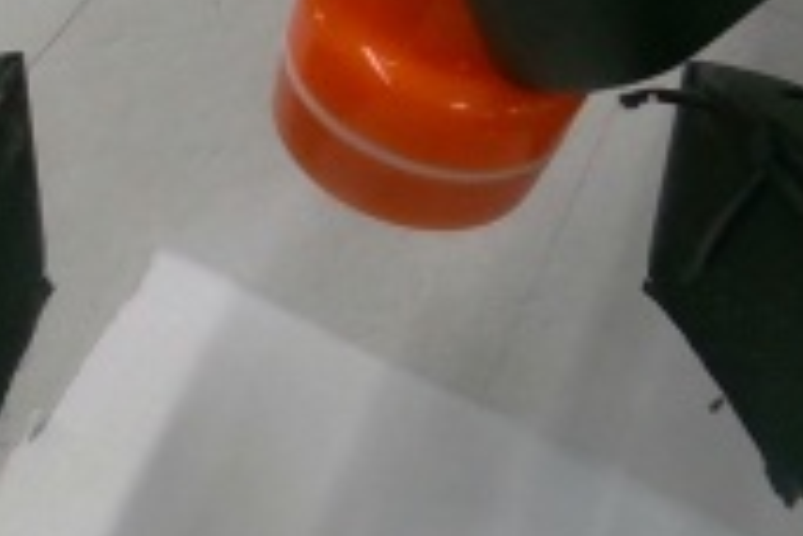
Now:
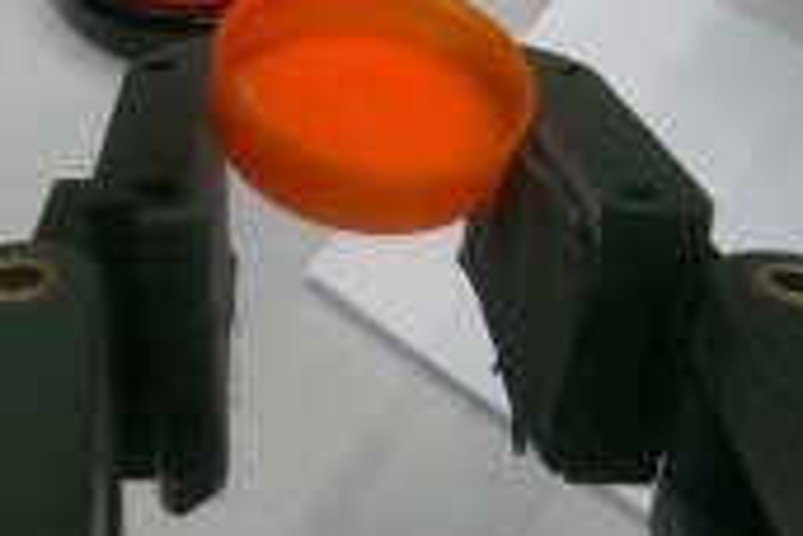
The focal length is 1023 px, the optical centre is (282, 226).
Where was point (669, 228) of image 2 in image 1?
on the gripper
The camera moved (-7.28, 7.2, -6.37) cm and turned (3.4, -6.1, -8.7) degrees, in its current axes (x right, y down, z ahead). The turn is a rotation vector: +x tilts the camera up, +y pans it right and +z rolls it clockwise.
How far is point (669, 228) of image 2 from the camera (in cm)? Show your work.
In image 1: it moves with the camera, so can't triangulate
Estimated depth ≈ 7.4 cm
